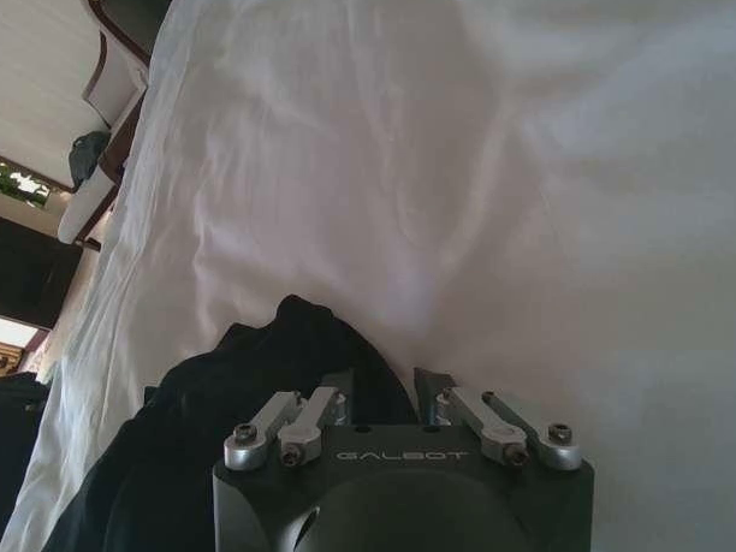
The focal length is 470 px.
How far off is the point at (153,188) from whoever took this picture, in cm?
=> Its depth is about 57.6cm.
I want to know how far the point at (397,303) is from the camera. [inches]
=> The camera is 8.5in from the point at (397,303).
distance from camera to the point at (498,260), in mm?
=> The camera is 191mm from the point at (498,260).
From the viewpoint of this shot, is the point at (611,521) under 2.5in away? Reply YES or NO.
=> NO.
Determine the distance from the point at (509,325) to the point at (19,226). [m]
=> Straight line: 5.187m.
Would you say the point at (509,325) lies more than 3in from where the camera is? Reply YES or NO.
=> YES.
